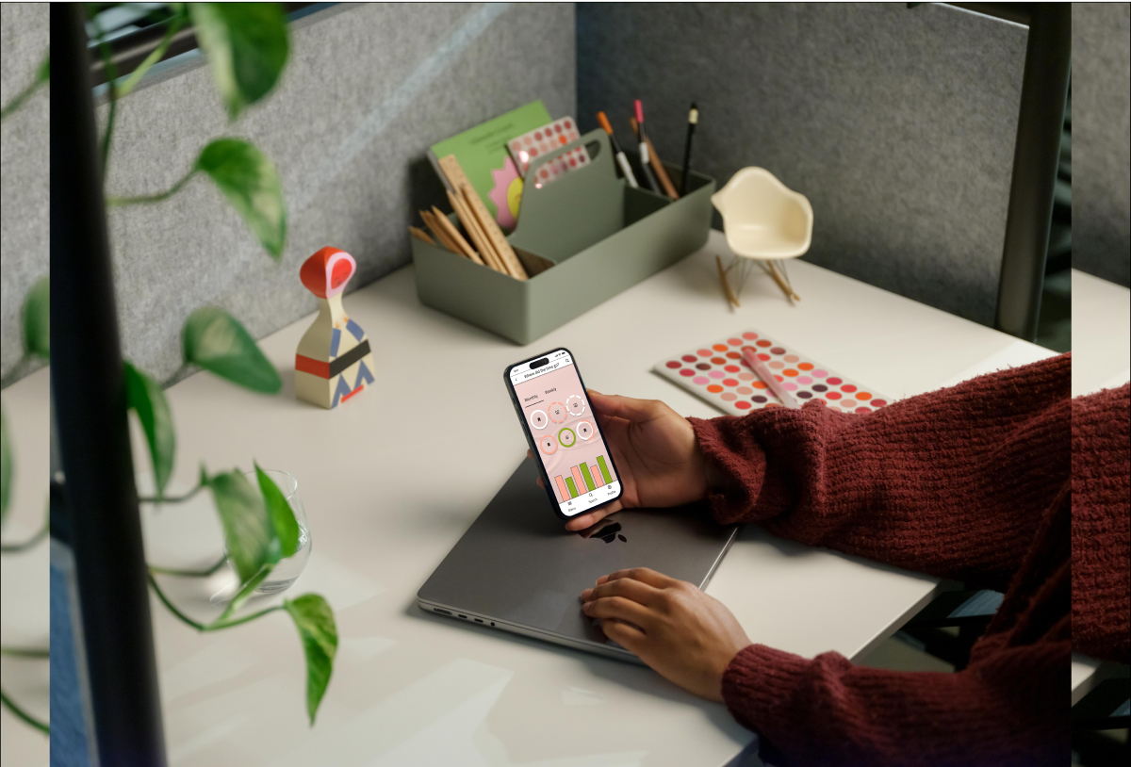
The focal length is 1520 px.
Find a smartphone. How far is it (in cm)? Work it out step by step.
Position in the image: (562, 432)
Endpoints: (532, 357), (592, 509)
Apparent size = sqrt((592 - 532)^2 + (509 - 357)^2) = 163 px
Physical size: about 14.4 cm
Depth = focal length * physical size / apparent size = 1520 * 14.4 / 163 = 134.3 cm
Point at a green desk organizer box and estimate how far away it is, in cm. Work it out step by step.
Position in the image: (569, 248)
Endpoints: (426, 304), (713, 185)
Apparent size = sqrt((713 - 426)^2 + (304 - 185)^2) = 311 px
Physical size: about 34.4 cm
Depth = focal length * physical size / apparent size = 1520 * 34.4 / 311 = 168.1 cm
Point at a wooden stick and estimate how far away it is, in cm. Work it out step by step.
Position in the image: (483, 218)
Endpoints: (445, 157), (522, 278)
Apparent size = sqrt((522 - 445)^2 + (278 - 157)^2) = 143 px
Physical size: about 15.6 cm
Depth = focal length * physical size / apparent size = 1520 * 15.6 / 143 = 165.8 cm
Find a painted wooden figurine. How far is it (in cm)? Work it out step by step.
Position in the image: (330, 336)
Endpoints: (329, 248), (333, 406)
Apparent size = sqrt((333 - 329)^2 + (406 - 248)^2) = 158 px
Physical size: about 15.4 cm
Depth = focal length * physical size / apparent size = 1520 * 15.4 / 158 = 148.2 cm
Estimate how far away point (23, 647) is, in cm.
76.8
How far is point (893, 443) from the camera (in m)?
1.36
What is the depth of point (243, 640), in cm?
123.5
